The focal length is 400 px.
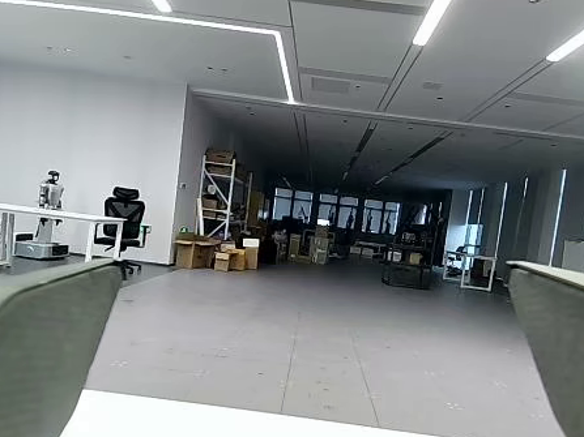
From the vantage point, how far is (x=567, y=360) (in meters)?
0.069

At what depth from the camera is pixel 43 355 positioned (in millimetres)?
67

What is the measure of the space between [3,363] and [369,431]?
41.7 cm

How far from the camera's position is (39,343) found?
66 millimetres

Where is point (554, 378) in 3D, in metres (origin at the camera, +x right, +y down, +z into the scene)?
(0.051, 0.031, 0.072)

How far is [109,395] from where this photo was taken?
1.394 ft

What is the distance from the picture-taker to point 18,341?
61 millimetres

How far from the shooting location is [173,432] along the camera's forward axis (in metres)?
0.371

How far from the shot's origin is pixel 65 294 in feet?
0.241

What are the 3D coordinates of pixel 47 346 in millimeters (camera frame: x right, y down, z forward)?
(-41, 22, 68)

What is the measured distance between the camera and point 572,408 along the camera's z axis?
0.067m

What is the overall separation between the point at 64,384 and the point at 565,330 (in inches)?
3.67

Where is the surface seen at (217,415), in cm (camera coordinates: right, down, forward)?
(-7.8, 20.7, 40.8)

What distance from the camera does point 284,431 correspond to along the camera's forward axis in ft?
1.275

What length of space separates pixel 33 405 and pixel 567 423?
0.094 m
